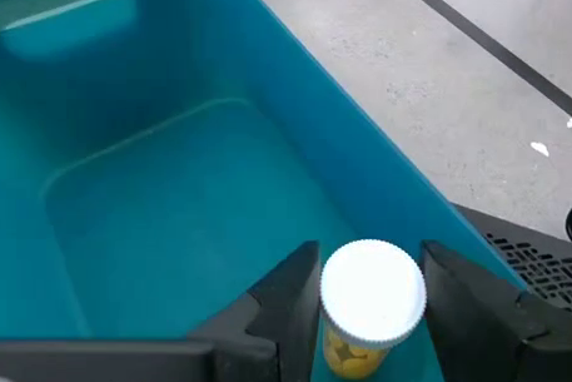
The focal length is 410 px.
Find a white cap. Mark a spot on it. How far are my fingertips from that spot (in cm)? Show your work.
Where the fingertips would meet: at (367, 255), depth ≈ 10.9 cm
White cap: at (372, 279), depth ≈ 9.7 cm
Forward = object depth − fingertip depth = 9.7 − 10.9 = -1.2 cm
Right of the fingertips ≈ 0.0 cm
Down from the fingertips ≈ 0.4 cm
Straight-line distance = √(forward² + right² + down²) = √((-1.2)² + 0.0² + 0.4²) = 1.3 cm
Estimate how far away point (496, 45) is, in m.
1.499
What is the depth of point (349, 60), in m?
1.434
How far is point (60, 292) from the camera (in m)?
0.158
